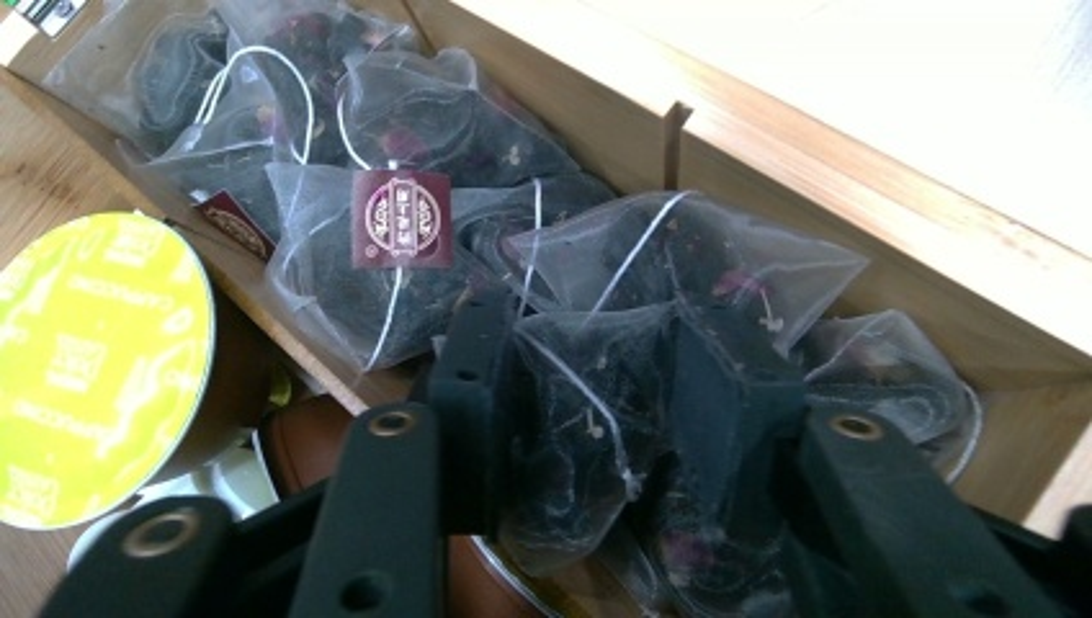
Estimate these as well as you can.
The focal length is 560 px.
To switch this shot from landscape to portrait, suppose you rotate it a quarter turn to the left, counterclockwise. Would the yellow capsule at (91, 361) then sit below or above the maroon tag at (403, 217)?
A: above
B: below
B
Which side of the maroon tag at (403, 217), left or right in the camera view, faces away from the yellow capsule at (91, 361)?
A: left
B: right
B
